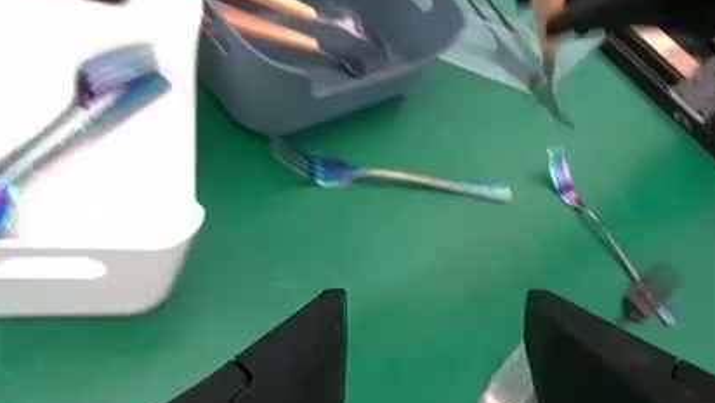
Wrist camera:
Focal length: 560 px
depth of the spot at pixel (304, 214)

Looks like 0.383 m.

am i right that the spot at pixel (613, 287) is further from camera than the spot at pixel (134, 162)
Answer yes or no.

yes

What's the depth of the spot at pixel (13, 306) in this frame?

Roughly 0.268 m from the viewpoint.

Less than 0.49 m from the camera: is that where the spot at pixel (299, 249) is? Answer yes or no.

yes

